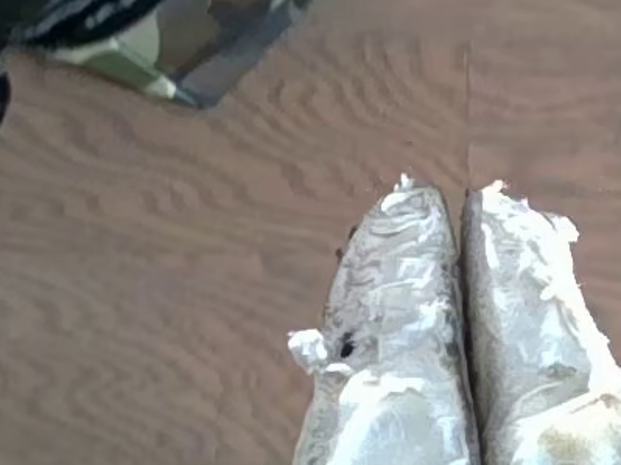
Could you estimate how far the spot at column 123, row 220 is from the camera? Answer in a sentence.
The estimated depth of the spot at column 123, row 220 from the camera is 613 mm.
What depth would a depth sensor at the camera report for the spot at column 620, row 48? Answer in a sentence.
From where the picture was taken, the spot at column 620, row 48 is about 587 mm away.
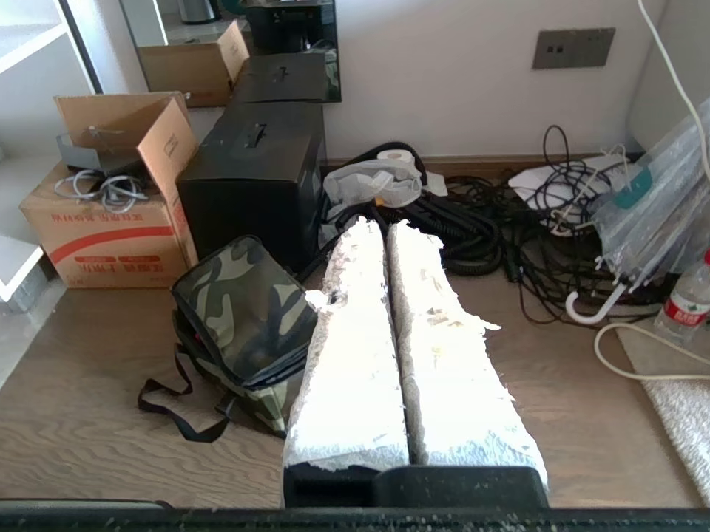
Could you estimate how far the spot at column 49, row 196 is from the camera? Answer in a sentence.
The estimated depth of the spot at column 49, row 196 from the camera is 942 mm.
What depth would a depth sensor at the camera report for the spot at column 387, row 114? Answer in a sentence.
From where the picture was taken, the spot at column 387, row 114 is about 1256 mm away.
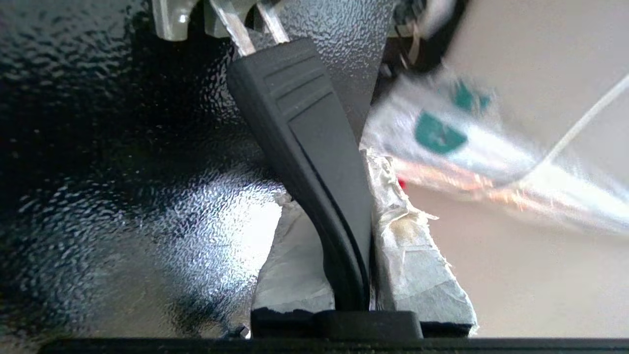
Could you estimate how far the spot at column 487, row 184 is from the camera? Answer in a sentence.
The estimated depth of the spot at column 487, row 184 from the camera is 524 mm.
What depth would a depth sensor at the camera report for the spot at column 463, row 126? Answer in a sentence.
From where the picture was taken, the spot at column 463, row 126 is about 504 mm away.
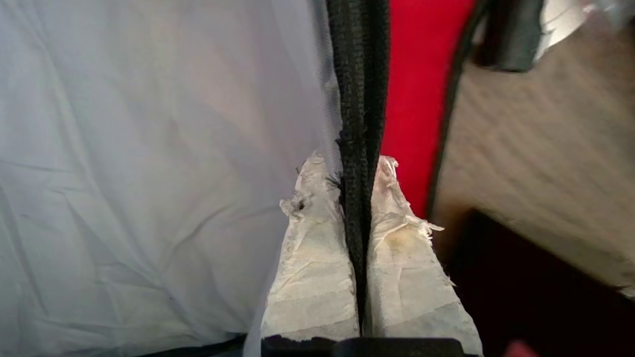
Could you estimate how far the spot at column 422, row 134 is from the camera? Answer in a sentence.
The estimated depth of the spot at column 422, row 134 from the camera is 243 mm.
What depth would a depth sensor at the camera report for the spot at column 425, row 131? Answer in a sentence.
From where the picture was taken, the spot at column 425, row 131 is about 242 mm away.
